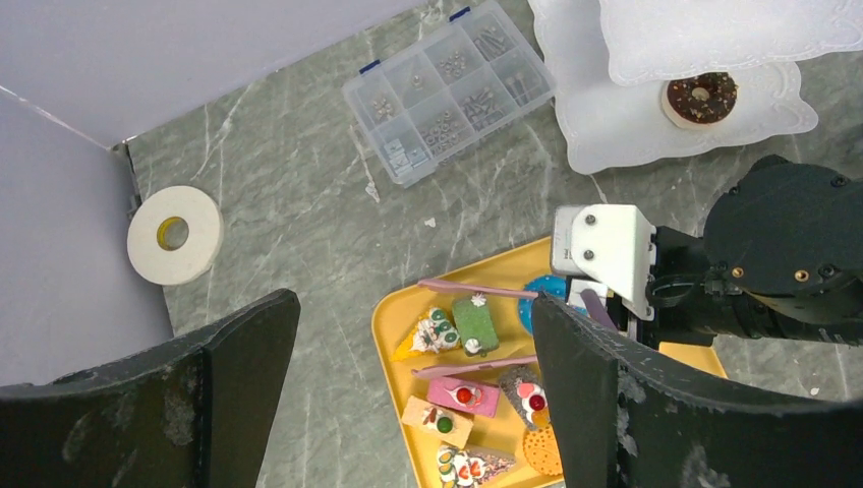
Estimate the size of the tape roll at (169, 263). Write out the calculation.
Real span ≈ 12.0 cm
Edges: (175, 186), (175, 284)
Span in pixels = 284 − 186 = 98 px
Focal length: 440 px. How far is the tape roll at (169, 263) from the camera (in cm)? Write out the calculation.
Distance = focal length × real span / span in pixels = 440 × 12.0 / 98 = 53.9 cm
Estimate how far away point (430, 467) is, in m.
0.432
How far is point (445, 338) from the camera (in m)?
0.420
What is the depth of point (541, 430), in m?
0.418
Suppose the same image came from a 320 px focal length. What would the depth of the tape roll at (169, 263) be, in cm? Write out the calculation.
Distance = focal length × real span / span in pixels = 320 × 12.0 / 98 = 39.2 cm
